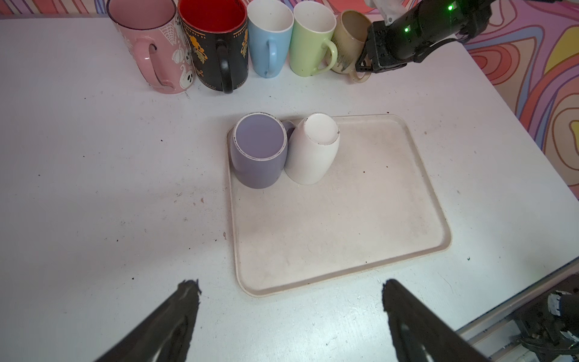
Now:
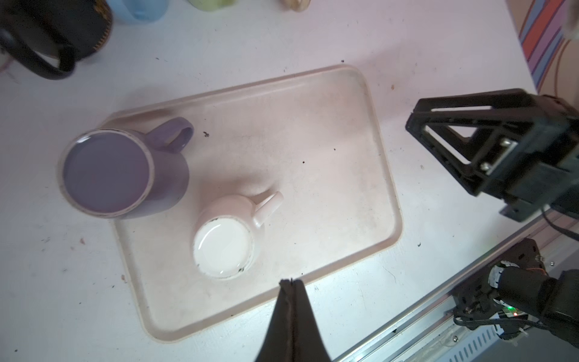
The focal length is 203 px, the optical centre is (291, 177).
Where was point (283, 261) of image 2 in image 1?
[350, 247]
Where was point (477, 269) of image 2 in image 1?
[533, 296]
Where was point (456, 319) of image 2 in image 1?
[526, 344]
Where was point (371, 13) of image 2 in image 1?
[404, 88]
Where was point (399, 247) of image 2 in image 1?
[450, 257]
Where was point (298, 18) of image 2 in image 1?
[358, 87]
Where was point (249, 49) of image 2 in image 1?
[326, 98]
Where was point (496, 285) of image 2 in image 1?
[558, 313]
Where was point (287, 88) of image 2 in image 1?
[351, 123]
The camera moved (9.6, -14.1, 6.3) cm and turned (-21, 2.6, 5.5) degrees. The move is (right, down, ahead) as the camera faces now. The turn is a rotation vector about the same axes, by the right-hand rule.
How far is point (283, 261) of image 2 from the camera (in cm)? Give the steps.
Match in image 1: (350, 247)
Lens distortion: small
Without the rotation = (350, 247) rotated by (21, -2.6, -5.5) degrees = (340, 165)
Parallax in y = 165 - 261 = -96 px
Pixels from centre = 165 - 177 = -12 px
Depth = (focal length · move down - pixels from centre · move ahead) / parallax = (203 · (-14.1) - (-12) · 6.3) / (-96) = (-2862.3 - (-75.6)) / (-96) = -2786.7 / (-96) = 29.0 cm
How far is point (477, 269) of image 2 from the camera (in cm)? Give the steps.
Match in image 1: (533, 296)
Lens distortion: small, but non-square pixels can throw off triangulation
Depth by eye ≈ 35.9 cm
